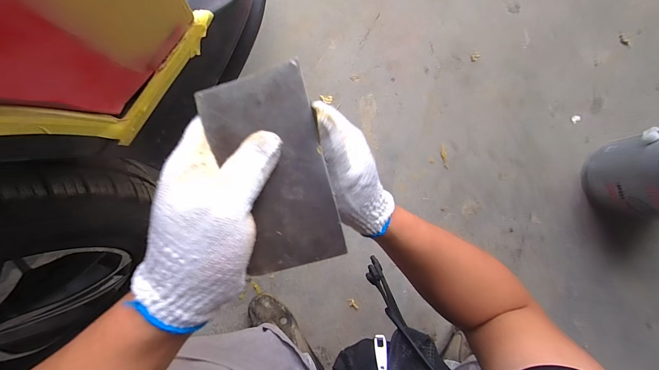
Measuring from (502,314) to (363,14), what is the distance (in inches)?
24.40

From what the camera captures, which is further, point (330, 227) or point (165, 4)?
point (165, 4)

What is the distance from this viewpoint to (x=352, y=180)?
233mm

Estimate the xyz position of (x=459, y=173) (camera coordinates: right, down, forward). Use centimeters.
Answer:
(27.4, -2.4, 58.3)

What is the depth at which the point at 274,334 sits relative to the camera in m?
0.52

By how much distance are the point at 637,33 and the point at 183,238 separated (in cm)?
85.5

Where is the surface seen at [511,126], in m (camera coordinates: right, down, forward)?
(0.378, -0.123, 0.577)

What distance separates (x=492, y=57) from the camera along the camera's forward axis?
0.59 meters

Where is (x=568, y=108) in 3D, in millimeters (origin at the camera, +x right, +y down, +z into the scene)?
(488, -157, 566)

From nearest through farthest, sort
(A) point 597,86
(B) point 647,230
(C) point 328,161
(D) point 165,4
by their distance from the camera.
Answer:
(C) point 328,161 → (D) point 165,4 → (B) point 647,230 → (A) point 597,86

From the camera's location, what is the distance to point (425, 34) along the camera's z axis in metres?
0.60

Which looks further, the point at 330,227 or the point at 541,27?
the point at 541,27

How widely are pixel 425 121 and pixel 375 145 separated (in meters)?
0.12

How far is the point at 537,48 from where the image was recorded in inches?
22.23

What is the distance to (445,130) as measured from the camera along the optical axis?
23.38 inches

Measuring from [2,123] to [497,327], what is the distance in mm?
465

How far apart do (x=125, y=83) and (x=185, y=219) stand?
20.3cm

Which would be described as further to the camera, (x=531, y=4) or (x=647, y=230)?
(x=531, y=4)

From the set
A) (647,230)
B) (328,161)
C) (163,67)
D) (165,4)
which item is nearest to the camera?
(328,161)

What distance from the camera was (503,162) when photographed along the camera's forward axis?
1.901 ft

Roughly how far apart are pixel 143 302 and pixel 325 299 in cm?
51.0

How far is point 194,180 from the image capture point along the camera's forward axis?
164 mm

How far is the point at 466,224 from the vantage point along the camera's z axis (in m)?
0.58
